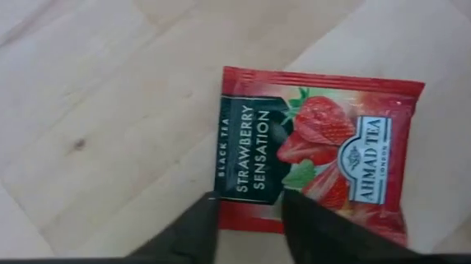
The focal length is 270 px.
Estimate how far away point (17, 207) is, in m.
0.096
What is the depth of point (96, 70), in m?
0.093
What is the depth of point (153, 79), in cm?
9.3
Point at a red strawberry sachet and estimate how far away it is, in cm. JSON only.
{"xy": [315, 127], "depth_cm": 7.9}
